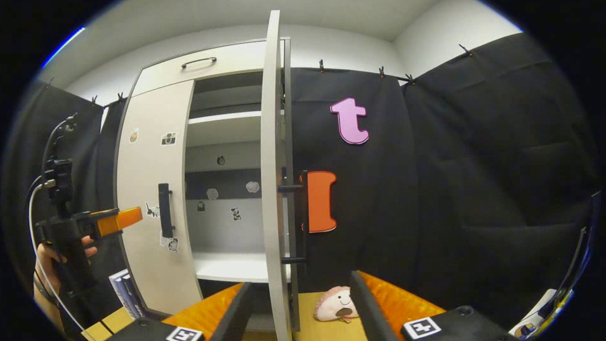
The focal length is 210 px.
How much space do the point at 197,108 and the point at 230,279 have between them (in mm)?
717

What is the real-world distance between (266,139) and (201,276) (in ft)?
1.60

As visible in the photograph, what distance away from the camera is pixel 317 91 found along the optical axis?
104.7 centimetres

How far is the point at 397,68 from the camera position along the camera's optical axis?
1.19 m

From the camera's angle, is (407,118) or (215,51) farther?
(407,118)

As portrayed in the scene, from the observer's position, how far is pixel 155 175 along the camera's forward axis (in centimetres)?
43.3

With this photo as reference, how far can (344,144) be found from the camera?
100.5 cm

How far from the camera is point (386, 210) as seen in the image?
3.115 feet

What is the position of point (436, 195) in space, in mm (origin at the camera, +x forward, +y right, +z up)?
(828, 652, -117)

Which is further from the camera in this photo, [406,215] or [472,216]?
[406,215]

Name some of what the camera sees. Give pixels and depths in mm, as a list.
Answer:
- small pink plush toy (336, 305): 599 mm

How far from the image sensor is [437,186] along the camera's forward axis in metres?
0.83

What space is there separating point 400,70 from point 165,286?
1.81 meters

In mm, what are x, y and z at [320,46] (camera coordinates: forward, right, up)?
(1200, 131, 1012)

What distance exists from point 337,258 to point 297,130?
76.2 cm

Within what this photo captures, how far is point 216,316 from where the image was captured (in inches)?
3.01

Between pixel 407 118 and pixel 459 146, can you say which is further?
pixel 407 118

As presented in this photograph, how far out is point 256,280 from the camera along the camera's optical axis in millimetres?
442
